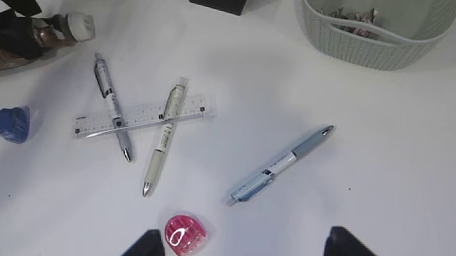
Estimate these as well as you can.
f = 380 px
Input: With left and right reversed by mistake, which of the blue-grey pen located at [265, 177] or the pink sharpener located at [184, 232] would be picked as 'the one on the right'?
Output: the pink sharpener
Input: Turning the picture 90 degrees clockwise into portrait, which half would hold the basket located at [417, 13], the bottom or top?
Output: bottom
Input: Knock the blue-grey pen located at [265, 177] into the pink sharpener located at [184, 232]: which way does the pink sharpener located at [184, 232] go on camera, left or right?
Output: left
